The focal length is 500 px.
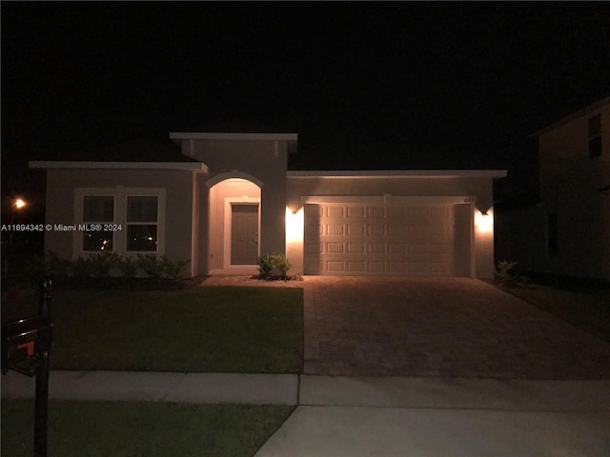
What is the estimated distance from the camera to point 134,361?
6.78 metres

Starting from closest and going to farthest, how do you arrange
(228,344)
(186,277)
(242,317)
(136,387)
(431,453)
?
(431,453) < (136,387) < (228,344) < (242,317) < (186,277)

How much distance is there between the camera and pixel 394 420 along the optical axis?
197 inches

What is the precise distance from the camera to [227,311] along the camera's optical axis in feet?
30.9

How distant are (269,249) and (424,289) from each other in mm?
4412

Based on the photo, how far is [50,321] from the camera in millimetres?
3896

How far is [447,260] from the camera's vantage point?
47.0 ft

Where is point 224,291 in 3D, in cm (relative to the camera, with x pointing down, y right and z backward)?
(144, -182, -1124)

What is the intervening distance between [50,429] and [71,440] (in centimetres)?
35

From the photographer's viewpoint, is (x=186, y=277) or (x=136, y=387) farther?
(x=186, y=277)

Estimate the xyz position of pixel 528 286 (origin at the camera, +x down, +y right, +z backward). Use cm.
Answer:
(152, 589, -1308)

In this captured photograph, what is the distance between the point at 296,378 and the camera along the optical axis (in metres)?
6.32

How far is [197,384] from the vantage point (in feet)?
19.7

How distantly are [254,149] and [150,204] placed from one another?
10.6 ft

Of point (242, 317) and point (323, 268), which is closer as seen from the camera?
point (242, 317)

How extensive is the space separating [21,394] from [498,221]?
64.6 feet

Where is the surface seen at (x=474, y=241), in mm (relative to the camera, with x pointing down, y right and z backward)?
(361, 4748, -13930)

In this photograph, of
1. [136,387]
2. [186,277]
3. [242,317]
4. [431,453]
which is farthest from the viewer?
[186,277]

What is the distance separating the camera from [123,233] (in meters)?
12.8

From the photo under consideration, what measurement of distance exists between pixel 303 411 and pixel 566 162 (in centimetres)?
1539

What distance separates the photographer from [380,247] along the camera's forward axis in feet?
47.1

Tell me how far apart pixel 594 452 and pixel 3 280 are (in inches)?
487
